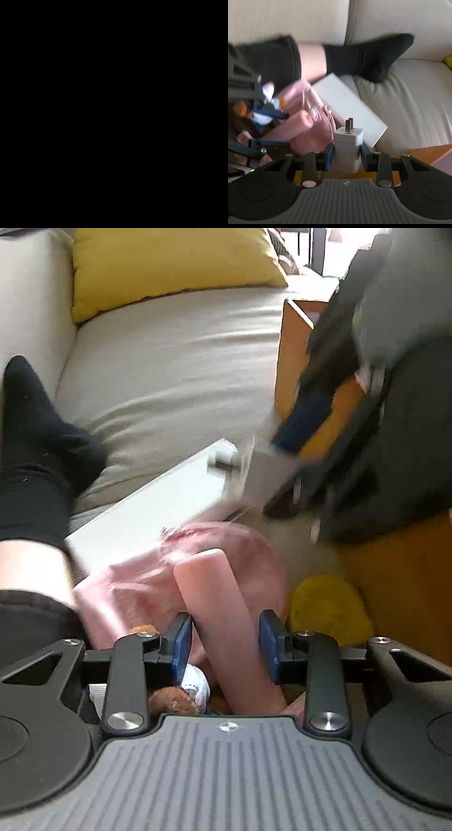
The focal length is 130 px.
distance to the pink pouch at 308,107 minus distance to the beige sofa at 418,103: -75 millimetres.
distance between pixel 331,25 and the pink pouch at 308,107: 171 millimetres.
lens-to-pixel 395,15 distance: 203 millimetres.
